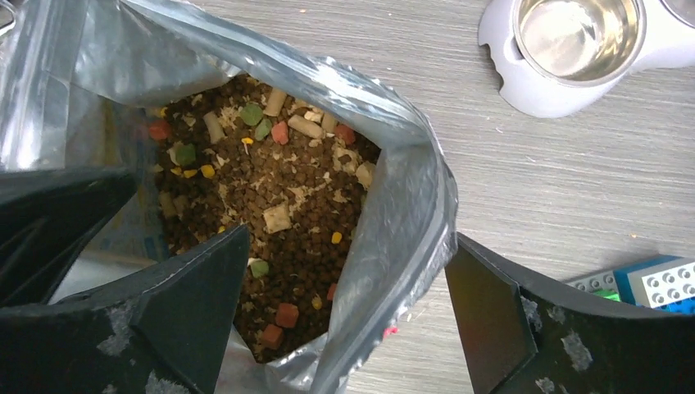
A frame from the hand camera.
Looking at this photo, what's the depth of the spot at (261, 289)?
about 26.9 centimeters
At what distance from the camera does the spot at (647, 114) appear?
about 40.3 centimeters
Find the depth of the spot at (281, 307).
about 26.4 centimeters
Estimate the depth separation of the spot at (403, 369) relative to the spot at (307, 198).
about 12.2 centimeters
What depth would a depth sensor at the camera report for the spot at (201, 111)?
about 27.1 centimeters
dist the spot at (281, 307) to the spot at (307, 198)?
about 8.4 centimeters
